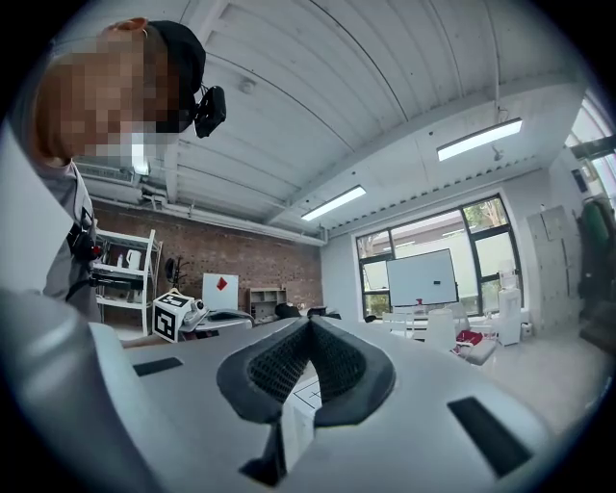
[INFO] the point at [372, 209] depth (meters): 3.1
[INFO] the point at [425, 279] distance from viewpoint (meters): 2.1
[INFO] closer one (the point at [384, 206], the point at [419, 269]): point at [419, 269]
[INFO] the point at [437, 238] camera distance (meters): 2.5
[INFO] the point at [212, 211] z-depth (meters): 2.7
